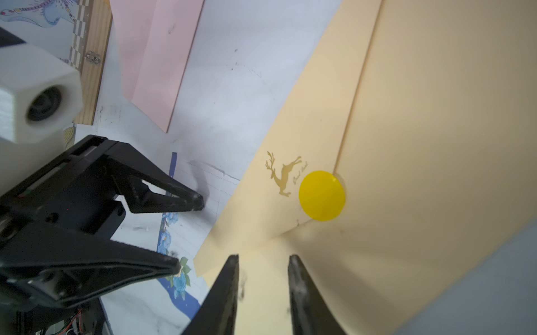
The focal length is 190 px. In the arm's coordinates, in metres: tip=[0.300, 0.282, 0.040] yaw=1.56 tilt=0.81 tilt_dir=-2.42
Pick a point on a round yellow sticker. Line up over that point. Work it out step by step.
Round yellow sticker: pixel (321, 195)
Spot straight below the gripper: (287, 251)
Offset right in the picture ~ 0.023 m
Offset up in the picture ~ 0.034 m
Picture right, in the arm's axes = (cos(yaw), sin(yaw)) = (cos(1.56), sin(1.56)) = (0.011, 1.000)
Picture up, in the arm's axes = (-sin(yaw), cos(yaw)) = (-1.000, 0.011)
Move = offset right * picture right + offset up * picture up = 0.023 * (0.011, 1.000) + 0.034 * (-1.000, 0.011) = (-0.034, 0.023) m
Target = tip + move = (0.300, 0.282) + (-0.034, 0.023) = (0.266, 0.305) m
Length of the move = sqrt((-0.034)**2 + 0.023**2) = 0.041 m
Already lined up (within 0.02 m)? 0.041 >= 0.02, so no
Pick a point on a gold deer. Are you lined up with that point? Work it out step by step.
Gold deer: pixel (283, 177)
Spot straight below the gripper: (287, 251)
Offset right in the picture ~ -0.001 m
Offset up in the picture ~ 0.044 m
Picture right, in the arm's axes = (cos(yaw), sin(yaw)) = (cos(1.56), sin(1.56)) = (0.011, 1.000)
Picture up, in the arm's axes = (-sin(yaw), cos(yaw)) = (-1.000, 0.011)
Move = offset right * picture right + offset up * picture up = -0.001 * (0.011, 1.000) + 0.044 * (-1.000, 0.011) = (-0.044, -0.001) m
Target = tip + move = (0.300, 0.282) + (-0.044, -0.001) = (0.256, 0.281) m
Length of the move = sqrt((-0.044)**2 + (-0.001)**2) = 0.044 m
Lined up (within 0.02 m)? 0.044 >= 0.02, so no
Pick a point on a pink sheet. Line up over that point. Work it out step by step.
Pink sheet: pixel (156, 57)
Spot straight below the gripper: (287, 251)
Offset right in the picture ~ -0.176 m
Offset up in the picture ~ 0.181 m
Picture right, in the arm's axes = (cos(yaw), sin(yaw)) = (cos(1.56), sin(1.56)) = (0.011, 1.000)
Picture up, in the arm's axes = (-sin(yaw), cos(yaw)) = (-1.000, 0.011)
Move = offset right * picture right + offset up * picture up = -0.176 * (0.011, 1.000) + 0.181 * (-1.000, 0.011) = (-0.183, -0.174) m
Target = tip + move = (0.300, 0.282) + (-0.183, -0.174) = (0.117, 0.108) m
Length of the move = sqrt((-0.183)**2 + (-0.174)**2) = 0.253 m
Already lined up (within 0.02 m)? 0.253 >= 0.02, so no
